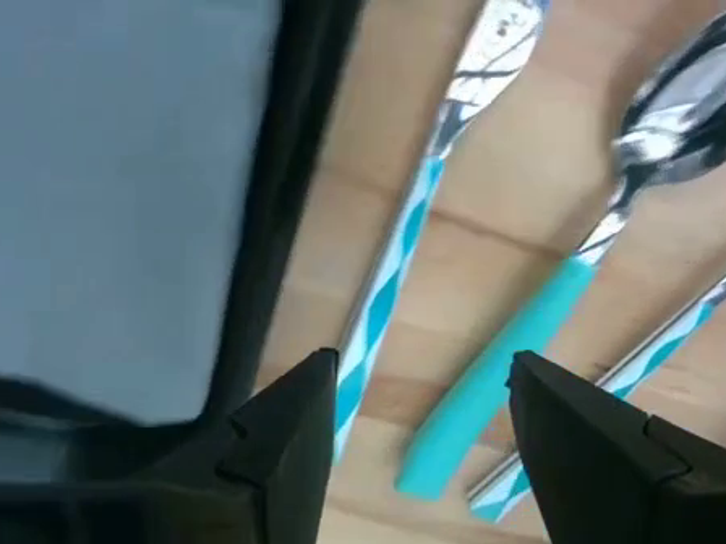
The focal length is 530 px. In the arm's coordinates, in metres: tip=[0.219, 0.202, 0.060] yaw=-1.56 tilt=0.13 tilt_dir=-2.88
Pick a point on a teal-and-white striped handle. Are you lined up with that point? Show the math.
Teal-and-white striped handle: at (371, 321)
Going straight down, the gripper lands at: (411, 250)
Gap right in the picture ≈ -0.012 m
Gap up in the picture ≈ -0.025 m
Picture right, in the arm's axes = (cos(yaw), sin(yaw)) = (cos(-1.56), sin(-1.56)) = (0.011, -1.000)
Picture up, in the arm's axes = (-sin(yaw), cos(yaw)) = (1.000, 0.011)
Move = gap right · picture right + gap up · picture up = -0.012 · (0.011, -1.000) + (-0.025) · (1.000, 0.011) = (-0.025, 0.012) m
Target = tip + move = (0.219, 0.202) + (-0.025, 0.012) = (0.194, 0.214) m
Length of the move = √((-0.025)² + 0.012²) = 0.028 m
Lined up (within 0.02 m)? 0.028 ≥ 0.02, so no
